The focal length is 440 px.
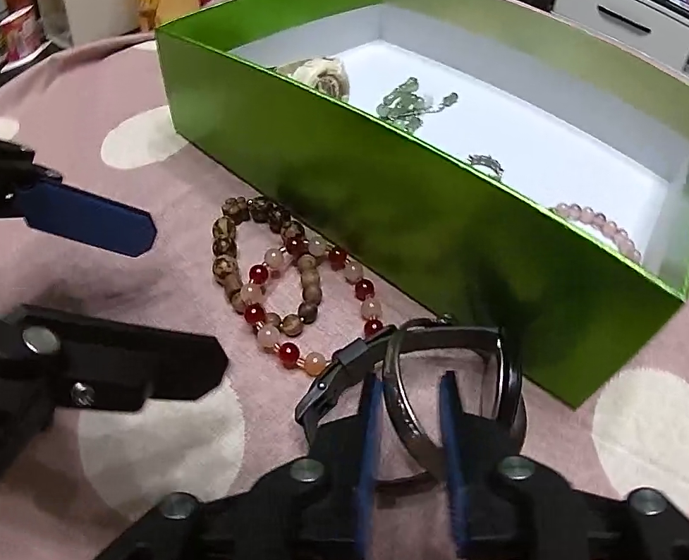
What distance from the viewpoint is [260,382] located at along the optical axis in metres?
0.156

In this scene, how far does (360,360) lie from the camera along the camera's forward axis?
0.458ft

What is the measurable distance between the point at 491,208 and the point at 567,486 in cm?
7.9

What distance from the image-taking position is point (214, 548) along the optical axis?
66mm

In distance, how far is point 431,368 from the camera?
0.159 m

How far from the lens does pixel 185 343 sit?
0.094 m

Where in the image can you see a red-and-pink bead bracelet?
(313, 312)

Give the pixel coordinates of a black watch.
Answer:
[454, 368]

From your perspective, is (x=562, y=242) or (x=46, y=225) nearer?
(x=562, y=242)

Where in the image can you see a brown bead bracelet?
(235, 255)

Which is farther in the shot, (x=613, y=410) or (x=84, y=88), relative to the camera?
(x=84, y=88)

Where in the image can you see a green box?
(489, 241)

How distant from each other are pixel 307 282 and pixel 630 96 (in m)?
0.235

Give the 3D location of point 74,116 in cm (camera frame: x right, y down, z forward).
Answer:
(-22.0, -12.5, 27.9)

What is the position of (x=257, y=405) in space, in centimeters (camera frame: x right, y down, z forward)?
(-3.2, 4.5, 15.0)

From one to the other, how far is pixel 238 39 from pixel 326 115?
156mm

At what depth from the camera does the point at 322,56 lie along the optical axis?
0.309 m

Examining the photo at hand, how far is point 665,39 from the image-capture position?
113.5 cm

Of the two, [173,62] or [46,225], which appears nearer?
[46,225]

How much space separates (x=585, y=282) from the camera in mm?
108

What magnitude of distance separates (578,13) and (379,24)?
1.583 metres
